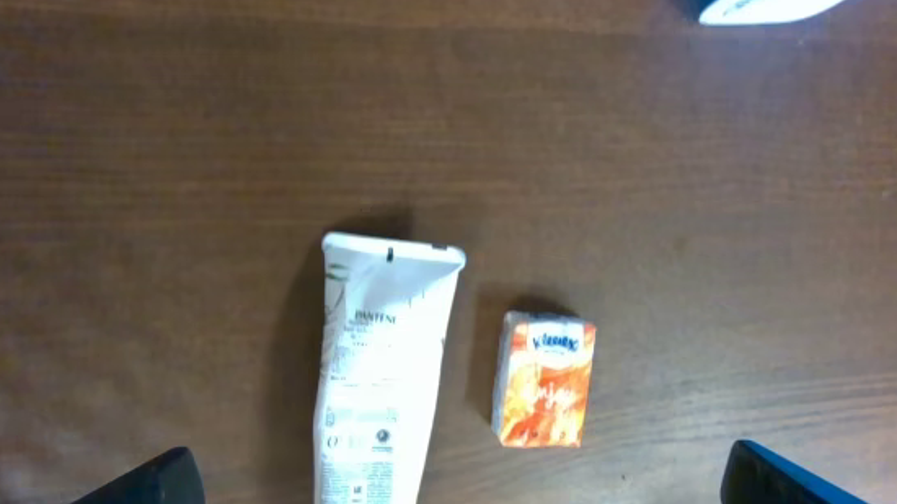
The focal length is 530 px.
Query: In the photo, is the small orange carton seen at (547, 340) further right or further left than the white tube?
Result: Right.
Query: Is the small orange carton seen at (547, 340) narrower than a width of 3.9 in?
Result: Yep.
